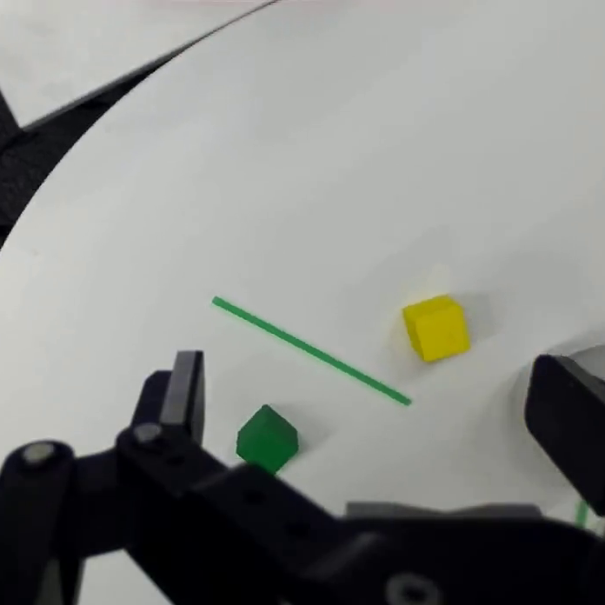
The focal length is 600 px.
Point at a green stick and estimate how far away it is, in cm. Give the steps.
Location: (312, 349)
Endpoints: (213, 298), (410, 403)
Size in the image = √((410 - 213)² + (403 - 298)²) = 223 px
Physical size ≈ 25.2 cm
Distance from the camera = focal length · physical size / size in the image = 600 · 25.2 / 223 = 67.8 cm
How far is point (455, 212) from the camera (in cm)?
62.0
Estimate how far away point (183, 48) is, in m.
0.594
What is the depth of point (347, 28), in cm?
58.1
